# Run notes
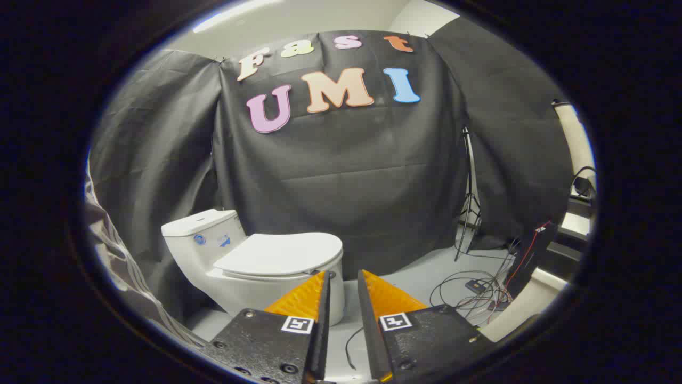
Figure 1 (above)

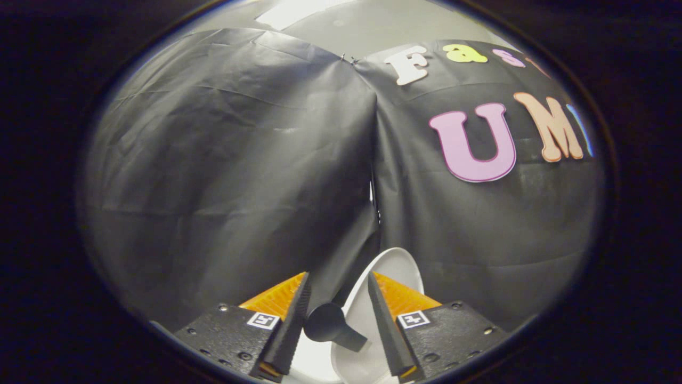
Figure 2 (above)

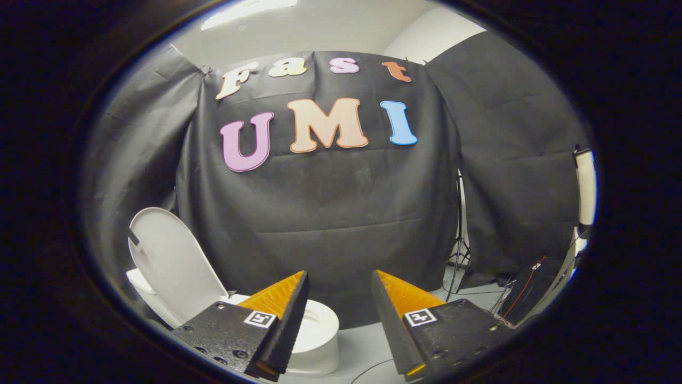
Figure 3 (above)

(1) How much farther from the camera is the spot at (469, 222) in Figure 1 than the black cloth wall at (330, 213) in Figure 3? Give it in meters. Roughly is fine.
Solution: 0.46 meters
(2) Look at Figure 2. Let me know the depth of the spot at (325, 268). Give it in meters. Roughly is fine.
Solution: ~0.38 meters
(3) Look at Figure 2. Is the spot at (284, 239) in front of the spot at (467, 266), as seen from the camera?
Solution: yes
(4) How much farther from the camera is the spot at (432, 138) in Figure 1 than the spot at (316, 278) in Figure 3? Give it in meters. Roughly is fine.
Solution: 0.12 meters
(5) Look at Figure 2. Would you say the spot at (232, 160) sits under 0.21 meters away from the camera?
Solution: no
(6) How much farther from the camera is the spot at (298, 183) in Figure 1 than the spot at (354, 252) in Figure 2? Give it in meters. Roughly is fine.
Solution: 0.43 meters
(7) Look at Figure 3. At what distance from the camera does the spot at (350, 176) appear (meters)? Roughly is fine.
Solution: ~0.74 meters
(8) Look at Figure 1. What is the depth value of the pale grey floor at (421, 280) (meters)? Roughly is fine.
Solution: ~0.89 meters
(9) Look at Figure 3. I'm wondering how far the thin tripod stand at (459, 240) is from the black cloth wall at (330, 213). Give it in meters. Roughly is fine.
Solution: ~0.94 meters
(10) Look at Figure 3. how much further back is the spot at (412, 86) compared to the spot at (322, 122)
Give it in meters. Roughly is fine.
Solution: ~0.15 meters
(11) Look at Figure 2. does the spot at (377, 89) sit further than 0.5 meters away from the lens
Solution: yes
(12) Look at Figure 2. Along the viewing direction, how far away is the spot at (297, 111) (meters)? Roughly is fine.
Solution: ~0.46 meters
